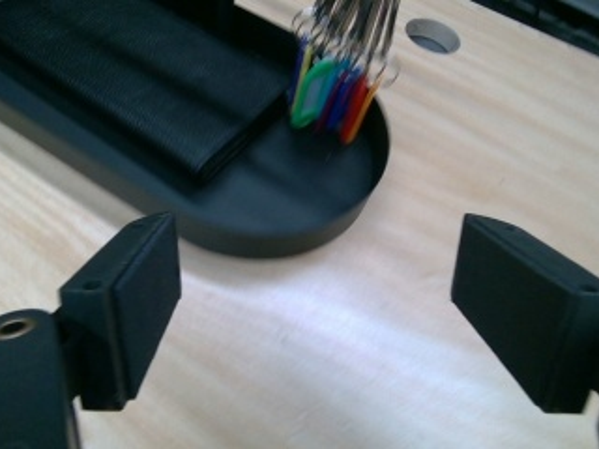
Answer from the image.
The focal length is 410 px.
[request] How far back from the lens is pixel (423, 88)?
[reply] 12.4 inches, roughly.
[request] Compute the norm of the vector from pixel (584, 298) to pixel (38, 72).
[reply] Straight line: 11.2 inches.
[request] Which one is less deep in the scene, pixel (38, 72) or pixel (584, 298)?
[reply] Pretty sure it's pixel (584, 298).
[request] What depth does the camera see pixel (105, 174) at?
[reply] Looks like 7.9 inches.
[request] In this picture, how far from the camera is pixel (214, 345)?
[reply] 7.4 inches or so.
